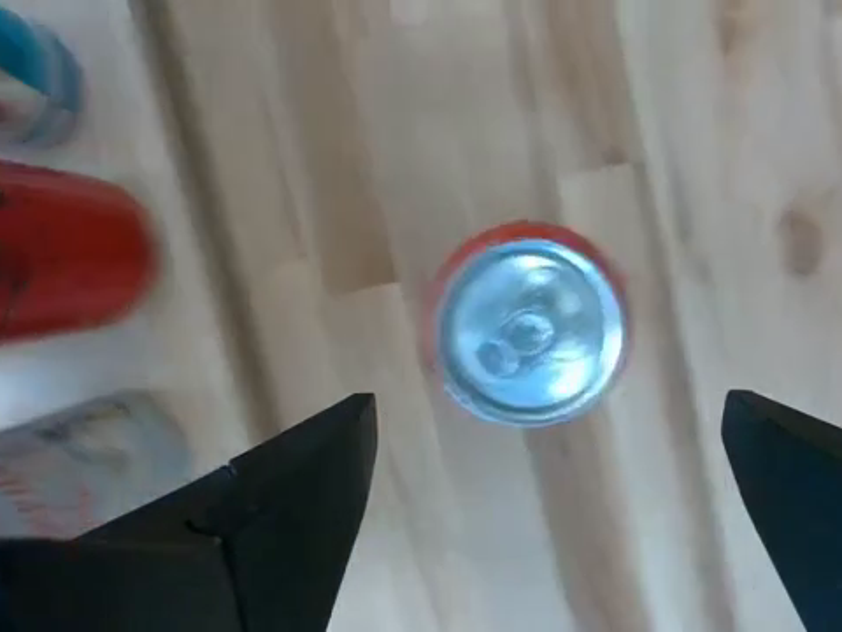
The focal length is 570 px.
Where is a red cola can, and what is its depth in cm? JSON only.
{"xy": [46, 251], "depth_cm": 18.0}
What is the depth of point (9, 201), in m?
0.169
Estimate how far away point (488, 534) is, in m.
0.296
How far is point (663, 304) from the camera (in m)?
0.274
